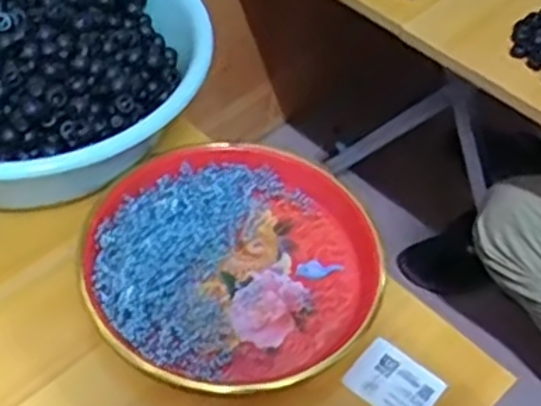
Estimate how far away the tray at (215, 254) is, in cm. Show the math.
Edges: (81, 268), (384, 268)
Physical span ≈ 23.1 cm
Apparent span = 384 − 81 = 303 px
Focal length ≈ 800 px
Distance = focal length × physical span ÷ apparent span = 800 × 23.1 ÷ 303 = 61.0 cm
